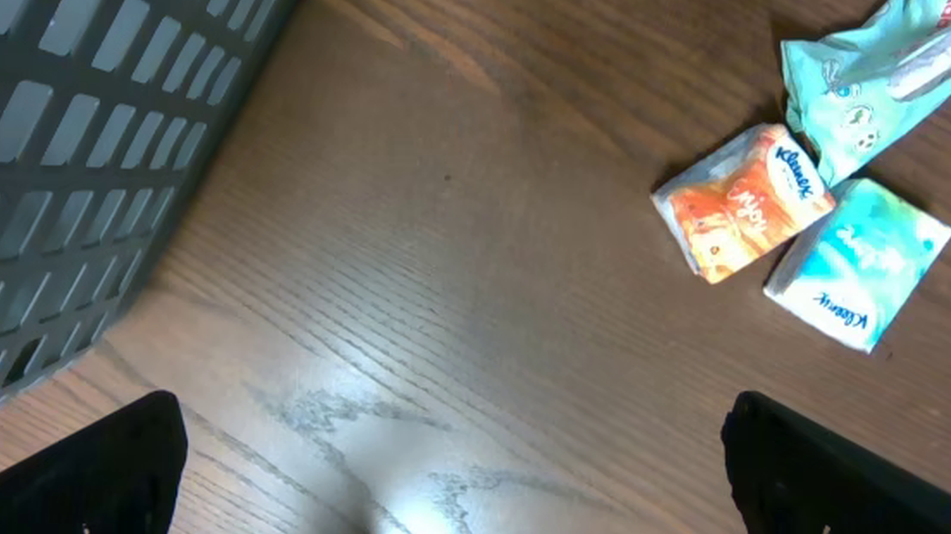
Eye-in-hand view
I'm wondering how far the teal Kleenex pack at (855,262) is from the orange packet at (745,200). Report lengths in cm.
~6.3 centimeters.
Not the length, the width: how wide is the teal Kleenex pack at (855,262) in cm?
~5.5 centimeters.
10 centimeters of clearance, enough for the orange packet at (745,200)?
Yes.
